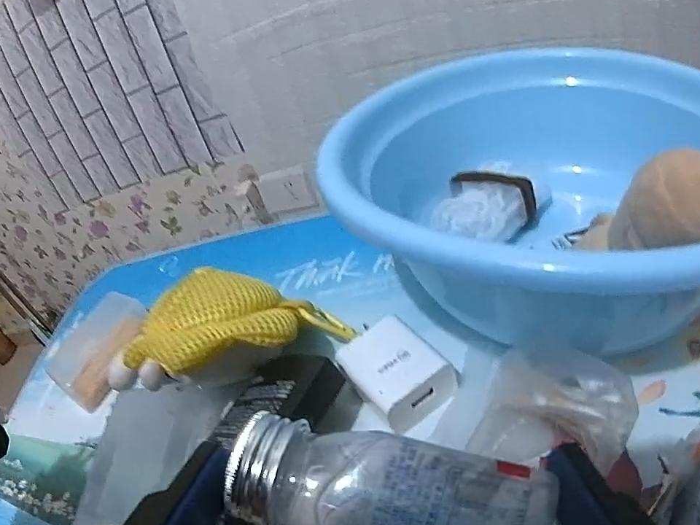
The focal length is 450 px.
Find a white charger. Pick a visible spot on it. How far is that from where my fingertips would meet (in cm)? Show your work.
Where the fingertips would meet: pixel (393, 445), depth ≈ 12.9 cm
White charger: pixel (388, 362), depth ≈ 20.2 cm
Forward = object depth − fingertip depth = 20.2 − 12.9 = 7.3 cm
Right of the fingertips ≈ -0.2 cm
Down from the fingertips ≈ -1.9 cm
Distance = √(forward² + right² + down²) = √(7.3² + (-0.2)² + (-1.9)²) = 7.5 cm
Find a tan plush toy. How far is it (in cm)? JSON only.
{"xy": [684, 197], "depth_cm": 11.7}
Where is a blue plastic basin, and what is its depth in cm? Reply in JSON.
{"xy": [574, 118], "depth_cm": 27.8}
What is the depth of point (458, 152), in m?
0.292
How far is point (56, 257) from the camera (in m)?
1.099
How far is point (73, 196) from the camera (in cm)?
92.6
